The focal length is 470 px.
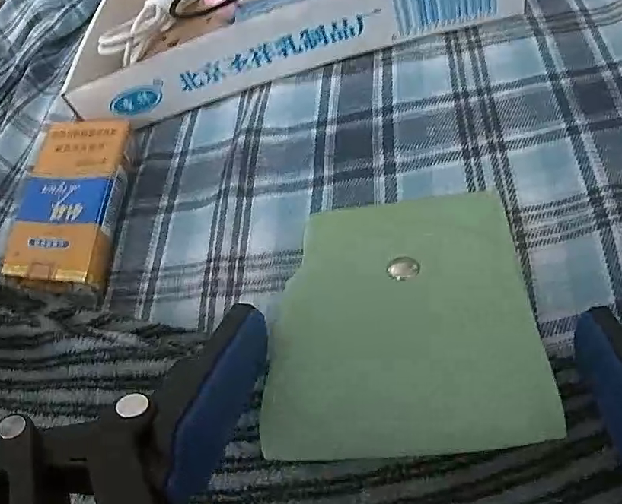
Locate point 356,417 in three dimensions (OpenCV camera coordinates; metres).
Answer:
(0.010, 0.042, 0.112)

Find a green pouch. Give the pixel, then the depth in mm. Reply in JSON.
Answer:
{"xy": [409, 348], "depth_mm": 119}

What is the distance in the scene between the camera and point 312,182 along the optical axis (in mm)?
186

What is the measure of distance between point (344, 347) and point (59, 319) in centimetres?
12.3

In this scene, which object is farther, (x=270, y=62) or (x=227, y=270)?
(x=270, y=62)

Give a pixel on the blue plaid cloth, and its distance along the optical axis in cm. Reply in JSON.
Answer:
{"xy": [608, 105], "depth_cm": 15.5}

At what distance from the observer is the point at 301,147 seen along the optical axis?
196 millimetres

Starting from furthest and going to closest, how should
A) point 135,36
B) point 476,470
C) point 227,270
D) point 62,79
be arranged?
point 62,79 > point 135,36 > point 227,270 > point 476,470

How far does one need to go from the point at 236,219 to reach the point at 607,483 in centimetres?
15.9

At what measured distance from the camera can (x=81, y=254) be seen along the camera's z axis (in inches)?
7.39

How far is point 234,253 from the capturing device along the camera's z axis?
18.3 centimetres

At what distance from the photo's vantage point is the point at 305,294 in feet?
0.462

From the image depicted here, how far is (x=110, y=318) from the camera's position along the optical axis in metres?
0.170

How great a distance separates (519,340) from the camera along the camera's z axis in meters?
0.111

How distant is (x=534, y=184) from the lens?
0.152 m

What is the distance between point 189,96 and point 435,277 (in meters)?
0.157

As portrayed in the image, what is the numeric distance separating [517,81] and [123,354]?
18.7 cm

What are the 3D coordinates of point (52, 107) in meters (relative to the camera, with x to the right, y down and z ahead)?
(-0.192, -0.093, 0.289)

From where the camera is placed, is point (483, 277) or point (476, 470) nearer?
point (476, 470)
